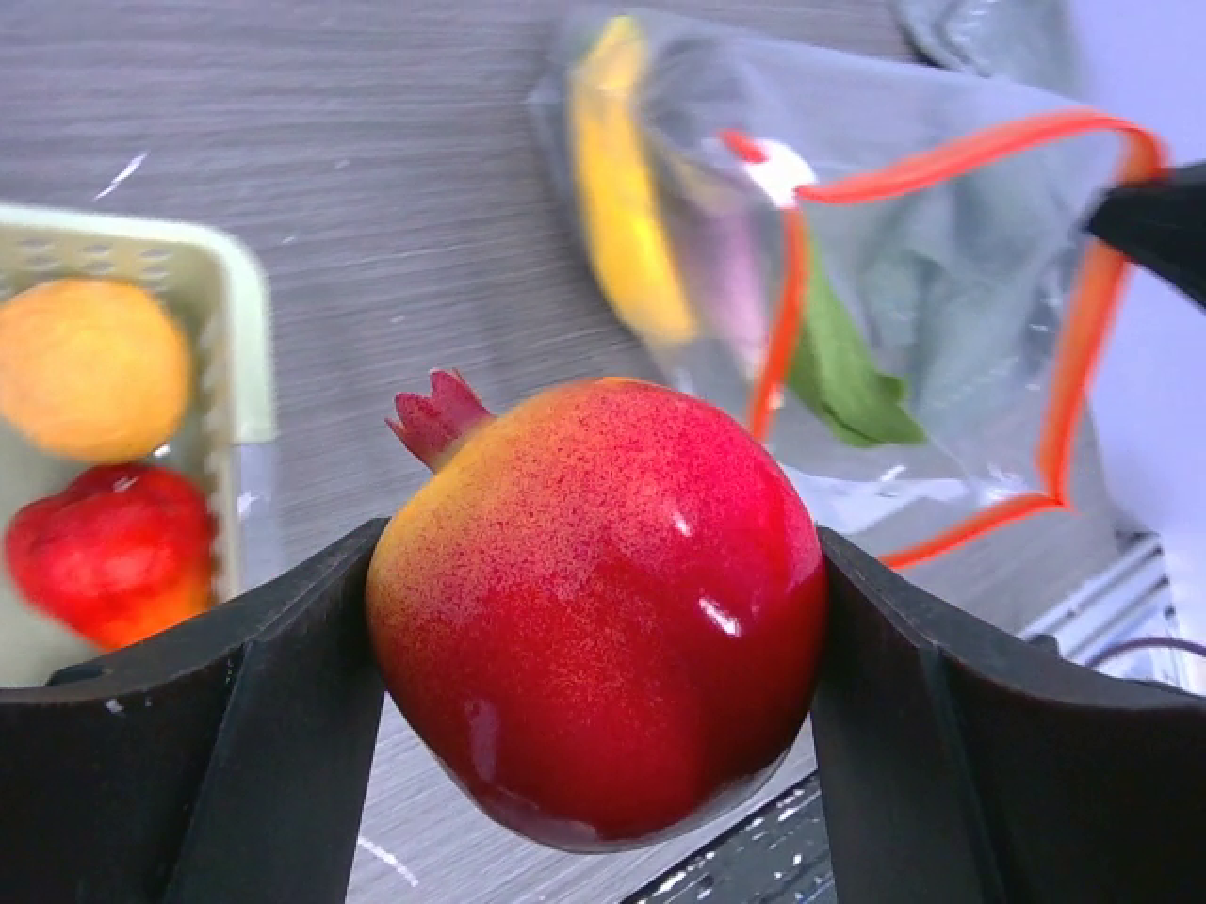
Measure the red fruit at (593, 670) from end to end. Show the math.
Actual size ≈ 6.7 cm
Opposite edges: (586, 850), (605, 380)
Size in the image = √((605 - 586)² + (850 - 380)²) = 470 px
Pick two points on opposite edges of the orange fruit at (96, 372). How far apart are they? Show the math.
Actual size ≈ 5.7 cm
Opposite edges: (96, 279), (96, 462)
Size in the image = 462 - 279 = 183 px
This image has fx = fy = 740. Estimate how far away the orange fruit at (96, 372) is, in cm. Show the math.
Distance from the camera = focal length × actual size / size in the image = 740 × 5.7 / 183 = 23.0 cm
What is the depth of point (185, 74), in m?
0.29
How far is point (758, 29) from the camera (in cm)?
45.6
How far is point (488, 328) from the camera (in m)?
0.35
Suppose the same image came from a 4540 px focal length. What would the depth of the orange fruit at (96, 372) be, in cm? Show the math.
Distance from the camera = focal length × actual size / size in the image = 4540 × 5.7 / 183 = 141.4 cm
